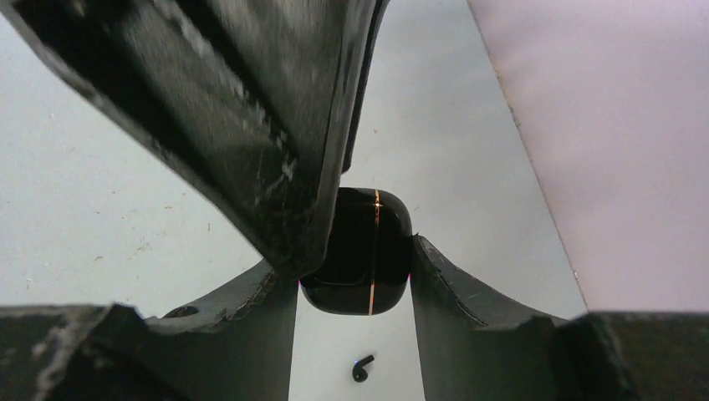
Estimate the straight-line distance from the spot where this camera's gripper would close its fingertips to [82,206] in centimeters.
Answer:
25.5

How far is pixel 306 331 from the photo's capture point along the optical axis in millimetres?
354

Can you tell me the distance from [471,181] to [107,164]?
16.11 inches

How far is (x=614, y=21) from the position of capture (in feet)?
1.38

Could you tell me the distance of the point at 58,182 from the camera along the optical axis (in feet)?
0.91

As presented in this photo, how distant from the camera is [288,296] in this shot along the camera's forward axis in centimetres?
11.0

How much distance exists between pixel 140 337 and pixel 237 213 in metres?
0.05

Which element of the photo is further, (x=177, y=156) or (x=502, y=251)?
(x=502, y=251)

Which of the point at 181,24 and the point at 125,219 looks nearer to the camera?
the point at 181,24

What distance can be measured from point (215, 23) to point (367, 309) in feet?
0.37

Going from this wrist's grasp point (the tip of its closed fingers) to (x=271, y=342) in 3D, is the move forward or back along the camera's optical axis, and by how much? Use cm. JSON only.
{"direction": "back", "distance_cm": 6.1}

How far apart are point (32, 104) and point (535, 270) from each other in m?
0.60

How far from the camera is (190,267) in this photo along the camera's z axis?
12.32 inches

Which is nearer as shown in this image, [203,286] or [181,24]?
[181,24]

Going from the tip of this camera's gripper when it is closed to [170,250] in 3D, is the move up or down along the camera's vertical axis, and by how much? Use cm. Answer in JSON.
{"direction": "down", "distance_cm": 2.4}

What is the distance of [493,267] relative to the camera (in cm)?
48.6

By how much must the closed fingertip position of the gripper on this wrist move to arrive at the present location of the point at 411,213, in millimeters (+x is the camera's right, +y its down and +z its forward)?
(66, -3, 283)

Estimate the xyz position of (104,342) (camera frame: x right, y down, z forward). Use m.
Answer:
(-0.025, 0.014, 0.036)

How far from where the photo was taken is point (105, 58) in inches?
2.45

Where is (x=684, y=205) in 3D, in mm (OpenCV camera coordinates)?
(398, 5, 434)

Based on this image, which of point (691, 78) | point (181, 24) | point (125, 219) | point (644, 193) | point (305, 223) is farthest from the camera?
point (644, 193)

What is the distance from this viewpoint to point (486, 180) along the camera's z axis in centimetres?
50.2

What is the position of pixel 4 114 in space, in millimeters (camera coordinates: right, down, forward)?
(-265, -65, 268)

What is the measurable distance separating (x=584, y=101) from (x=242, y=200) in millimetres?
531

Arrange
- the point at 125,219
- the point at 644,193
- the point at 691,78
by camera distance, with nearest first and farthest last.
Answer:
the point at 125,219 → the point at 691,78 → the point at 644,193

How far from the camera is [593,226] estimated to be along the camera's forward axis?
0.53m

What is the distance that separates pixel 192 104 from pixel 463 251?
1.432 feet
